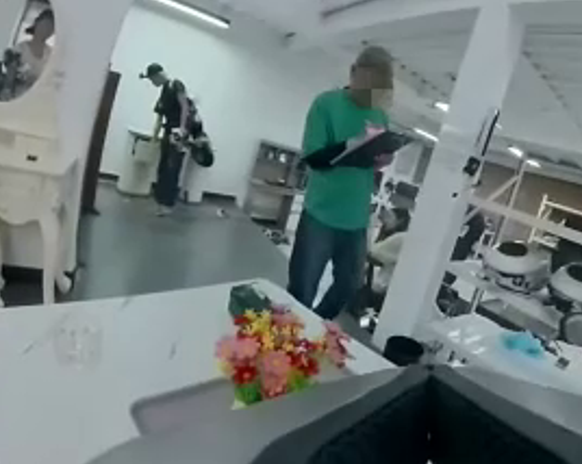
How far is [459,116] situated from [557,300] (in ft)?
3.92

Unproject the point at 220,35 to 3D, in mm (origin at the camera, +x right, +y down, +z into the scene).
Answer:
(-1071, -2502, 4113)

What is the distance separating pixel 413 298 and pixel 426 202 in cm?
60.5

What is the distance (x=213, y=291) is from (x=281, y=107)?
14.314ft

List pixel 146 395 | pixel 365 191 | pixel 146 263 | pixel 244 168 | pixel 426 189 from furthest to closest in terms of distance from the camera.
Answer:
pixel 244 168 > pixel 146 263 > pixel 426 189 > pixel 365 191 > pixel 146 395

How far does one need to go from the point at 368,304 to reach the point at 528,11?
240.4cm

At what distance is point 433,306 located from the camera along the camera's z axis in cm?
195.9

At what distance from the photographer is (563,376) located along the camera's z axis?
4.485 feet

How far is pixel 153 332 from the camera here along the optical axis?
2.198 feet

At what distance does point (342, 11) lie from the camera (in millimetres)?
3039

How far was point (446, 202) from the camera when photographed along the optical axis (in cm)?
172.6

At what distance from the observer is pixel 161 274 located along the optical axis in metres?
2.58

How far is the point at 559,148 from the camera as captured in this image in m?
1.24

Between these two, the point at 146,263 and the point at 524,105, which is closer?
the point at 146,263

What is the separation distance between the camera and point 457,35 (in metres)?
2.53

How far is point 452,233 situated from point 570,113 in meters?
2.79

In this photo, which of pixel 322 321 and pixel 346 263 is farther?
pixel 346 263

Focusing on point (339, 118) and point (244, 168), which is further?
point (244, 168)

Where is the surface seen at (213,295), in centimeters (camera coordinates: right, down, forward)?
(-19.1, 15.5, 85.1)

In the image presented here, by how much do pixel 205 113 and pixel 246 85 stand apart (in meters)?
0.67

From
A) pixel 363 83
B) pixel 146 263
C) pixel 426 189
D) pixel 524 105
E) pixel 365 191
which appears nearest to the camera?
pixel 363 83

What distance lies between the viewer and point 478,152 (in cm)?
158.4

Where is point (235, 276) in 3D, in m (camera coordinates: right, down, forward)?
(-0.463, 0.367, 2.883)
